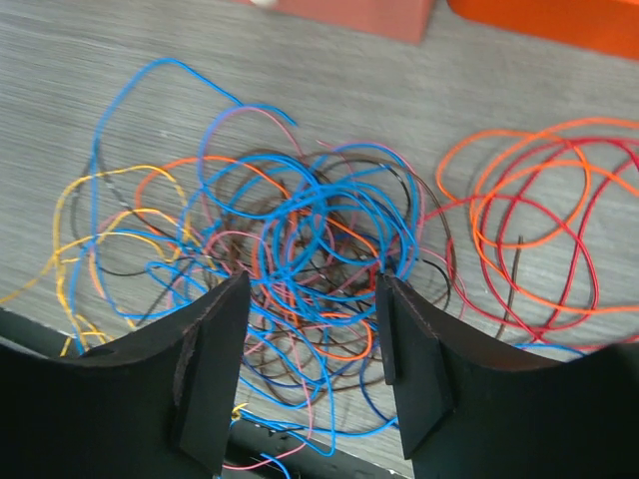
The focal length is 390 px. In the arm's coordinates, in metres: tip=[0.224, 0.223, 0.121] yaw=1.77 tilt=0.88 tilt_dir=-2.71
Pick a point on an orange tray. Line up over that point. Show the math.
Orange tray: pixel (602, 25)
Spot straight below the gripper: (356, 264)
Offset right in the image ~ 0.120 m
Offset up in the image ~ 0.119 m
Image right, in the arm's axes = (cos(yaw), sin(yaw)) = (cos(1.77), sin(1.77)) = (-0.198, 0.980)
Image up, in the arm's axes = (-sin(yaw), cos(yaw)) = (-0.980, -0.198)
Move = offset right * image right + offset up * image up = 0.120 * (-0.198, 0.980) + 0.119 * (-0.980, -0.198) = (-0.140, 0.094) m
New position = tip + move = (0.224, 0.223) + (-0.140, 0.094) = (0.084, 0.317) m
Distance to move = sqrt((-0.140)**2 + 0.094**2) = 0.169 m
Lined up already (within 0.02 m)? 0.169 >= 0.02, so no
